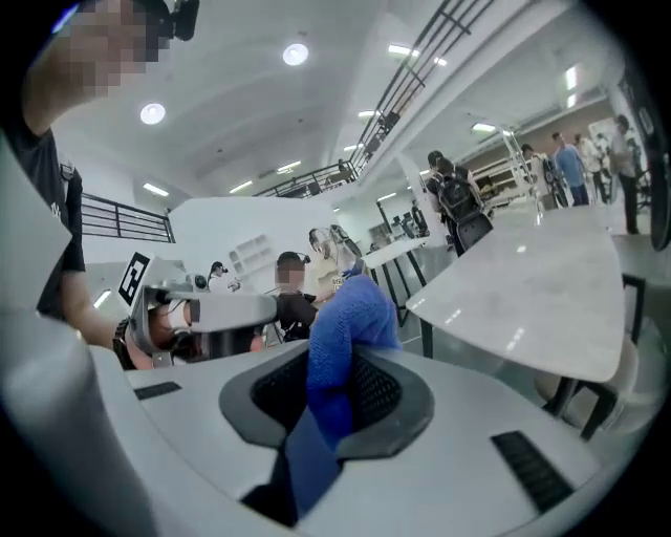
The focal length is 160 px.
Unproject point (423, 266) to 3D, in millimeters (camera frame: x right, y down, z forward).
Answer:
(1708, 52, 2767)

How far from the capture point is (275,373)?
2.49 inches

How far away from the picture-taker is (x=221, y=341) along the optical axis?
12.9cm

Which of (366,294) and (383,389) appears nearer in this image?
(383,389)

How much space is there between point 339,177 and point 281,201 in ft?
8.82

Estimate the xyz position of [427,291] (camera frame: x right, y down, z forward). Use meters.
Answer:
(0.380, 0.109, 0.579)

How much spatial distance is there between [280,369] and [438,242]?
421.6cm

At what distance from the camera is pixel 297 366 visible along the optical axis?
0.08 metres

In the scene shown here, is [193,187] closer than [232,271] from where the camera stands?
No

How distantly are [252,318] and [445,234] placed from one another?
13.946 ft

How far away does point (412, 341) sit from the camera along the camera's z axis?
125.1 centimetres

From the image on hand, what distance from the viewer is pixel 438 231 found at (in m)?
3.25

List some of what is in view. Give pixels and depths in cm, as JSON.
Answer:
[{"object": "cloth", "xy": [351, 314], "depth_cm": 9.2}]

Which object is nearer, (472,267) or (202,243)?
(472,267)

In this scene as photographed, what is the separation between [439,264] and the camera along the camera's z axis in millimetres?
2481

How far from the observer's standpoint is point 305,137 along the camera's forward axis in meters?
4.71

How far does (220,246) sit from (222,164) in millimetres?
3465

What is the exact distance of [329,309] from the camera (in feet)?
0.31
